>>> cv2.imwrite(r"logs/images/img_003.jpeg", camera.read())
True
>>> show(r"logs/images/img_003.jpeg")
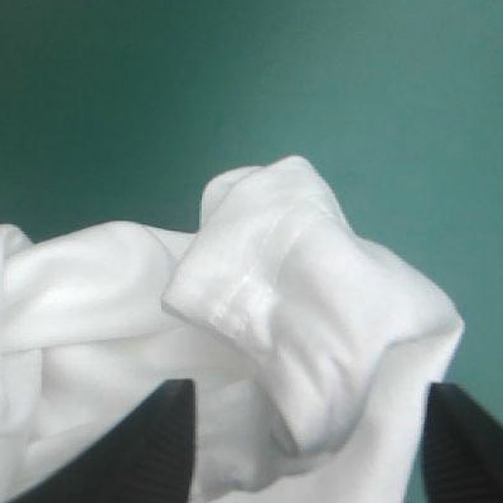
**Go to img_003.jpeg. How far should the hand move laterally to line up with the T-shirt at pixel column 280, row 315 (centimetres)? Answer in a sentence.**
The lateral offset of the T-shirt at pixel column 280, row 315 from the gripper fingertips is 0.7 centimetres to the left.

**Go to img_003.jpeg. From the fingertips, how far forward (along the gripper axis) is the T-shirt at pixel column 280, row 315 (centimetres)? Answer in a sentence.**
The fingertips would come level with the T-shirt at pixel column 280, row 315 after a forward move of 2.3 centimetres.

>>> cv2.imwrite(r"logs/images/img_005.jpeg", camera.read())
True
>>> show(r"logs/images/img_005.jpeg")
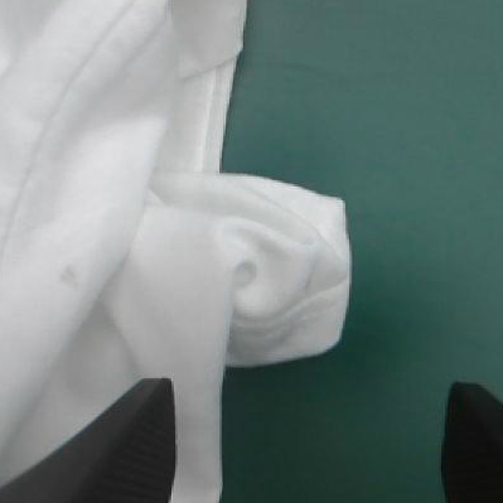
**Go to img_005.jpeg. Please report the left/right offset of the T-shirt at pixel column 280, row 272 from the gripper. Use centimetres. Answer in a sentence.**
The arm's lateral step to align the jaws with the T-shirt at pixel column 280, row 272 is 0.7 centimetres to the left.

